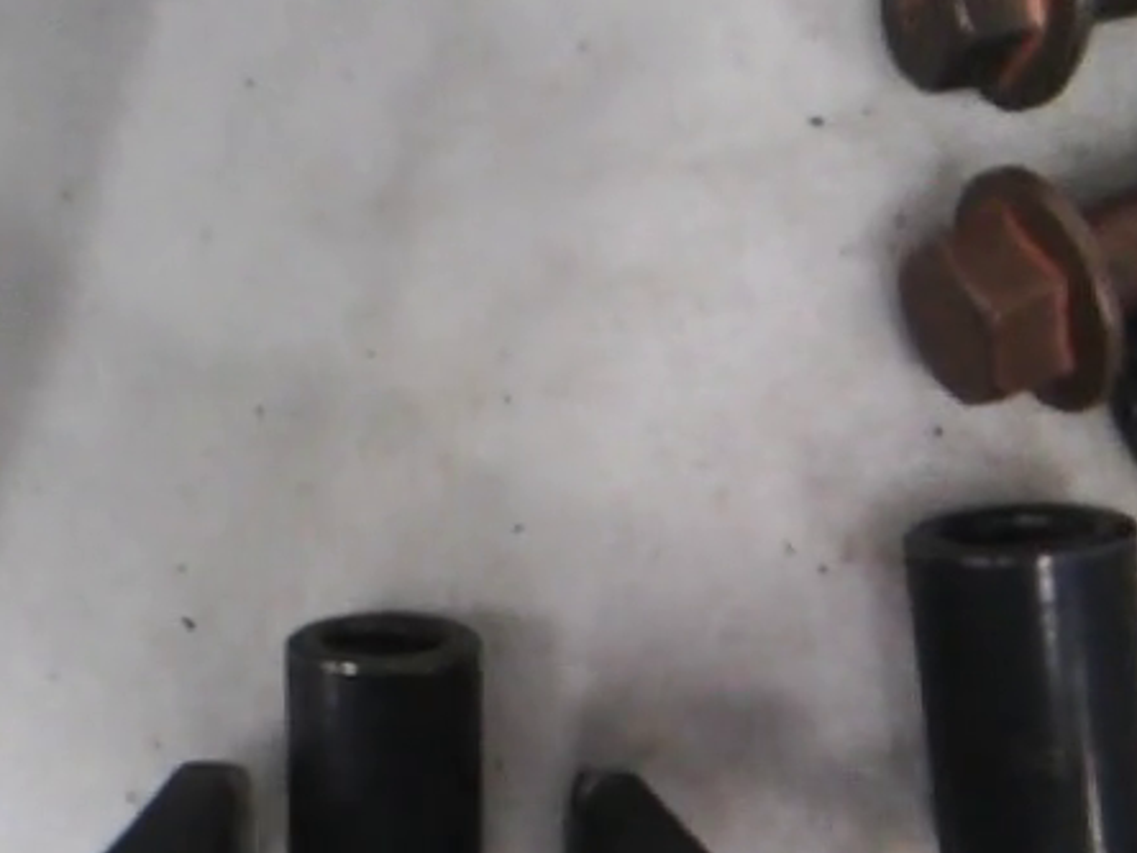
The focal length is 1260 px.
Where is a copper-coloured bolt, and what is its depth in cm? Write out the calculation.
Position in the image: (1023, 298)
Opposite edges: (1048, 184), (1054, 407)
Span in the image = √((1054 - 1048)² + (407 - 184)²) = 223 px
Real span ≈ 1.8 cm
Depth = focal length · real span / span in the image = 1260 · 1.8 / 223 = 10.2 cm
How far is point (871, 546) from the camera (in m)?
0.12
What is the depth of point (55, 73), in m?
0.12
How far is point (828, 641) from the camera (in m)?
0.12
